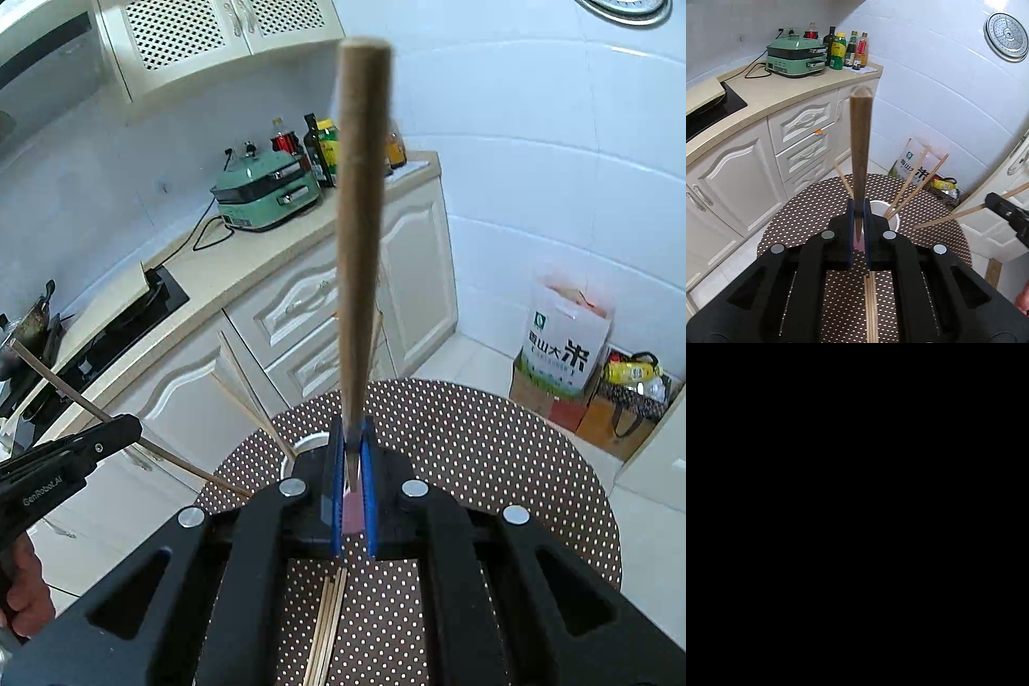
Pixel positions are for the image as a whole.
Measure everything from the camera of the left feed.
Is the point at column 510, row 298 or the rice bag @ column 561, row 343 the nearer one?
the rice bag @ column 561, row 343
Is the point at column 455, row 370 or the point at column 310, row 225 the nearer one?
the point at column 310, row 225
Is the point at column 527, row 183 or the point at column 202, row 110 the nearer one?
the point at column 527, row 183
